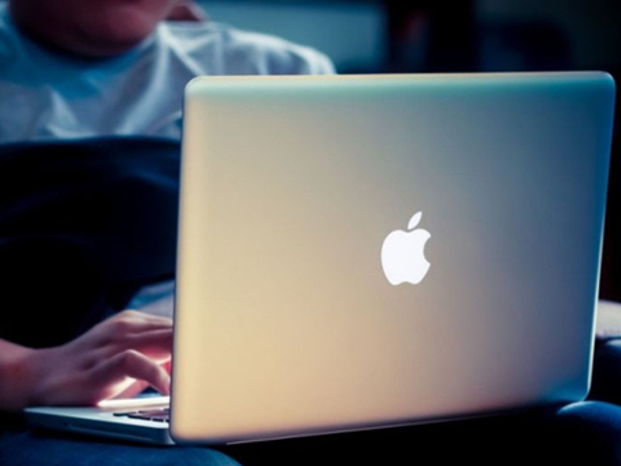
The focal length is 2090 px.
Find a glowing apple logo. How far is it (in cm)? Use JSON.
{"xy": [406, 254], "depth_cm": 143.0}
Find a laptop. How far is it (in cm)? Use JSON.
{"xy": [376, 254], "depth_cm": 141.1}
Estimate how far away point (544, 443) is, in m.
1.568
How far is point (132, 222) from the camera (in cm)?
179.1
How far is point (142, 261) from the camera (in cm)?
178.3
